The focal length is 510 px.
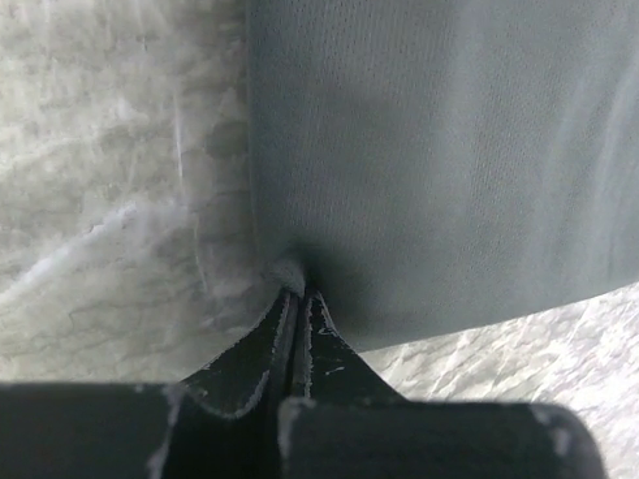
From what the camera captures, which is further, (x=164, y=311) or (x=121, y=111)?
(x=164, y=311)

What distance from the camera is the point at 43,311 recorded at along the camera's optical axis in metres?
0.12

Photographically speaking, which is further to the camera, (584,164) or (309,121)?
(584,164)

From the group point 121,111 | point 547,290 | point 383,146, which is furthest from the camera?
point 547,290

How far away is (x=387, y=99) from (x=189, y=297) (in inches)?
2.88

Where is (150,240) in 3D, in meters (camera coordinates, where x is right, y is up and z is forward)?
(-0.041, 0.000, 0.125)

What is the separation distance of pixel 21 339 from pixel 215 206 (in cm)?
5.6

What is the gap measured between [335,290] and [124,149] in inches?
2.73

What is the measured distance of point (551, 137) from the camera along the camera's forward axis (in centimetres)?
16.1

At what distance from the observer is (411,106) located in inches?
5.14

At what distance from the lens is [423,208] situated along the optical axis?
0.15 m

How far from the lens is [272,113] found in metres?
0.12

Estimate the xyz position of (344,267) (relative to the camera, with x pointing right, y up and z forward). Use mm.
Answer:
(7, -8, 145)

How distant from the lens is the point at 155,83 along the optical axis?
0.11 m

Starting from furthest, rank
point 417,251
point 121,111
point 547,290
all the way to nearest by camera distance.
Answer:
point 547,290, point 417,251, point 121,111

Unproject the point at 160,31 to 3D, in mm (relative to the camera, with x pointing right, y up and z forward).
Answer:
(-33, 44, 107)

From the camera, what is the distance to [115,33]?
103mm

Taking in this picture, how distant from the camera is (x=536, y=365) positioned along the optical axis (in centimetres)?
23.7

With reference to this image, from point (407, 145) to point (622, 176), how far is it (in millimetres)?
108

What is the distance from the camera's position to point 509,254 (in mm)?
177

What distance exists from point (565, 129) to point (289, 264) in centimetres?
10.1

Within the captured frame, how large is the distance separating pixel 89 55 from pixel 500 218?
12.8 cm

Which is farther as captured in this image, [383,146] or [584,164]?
[584,164]
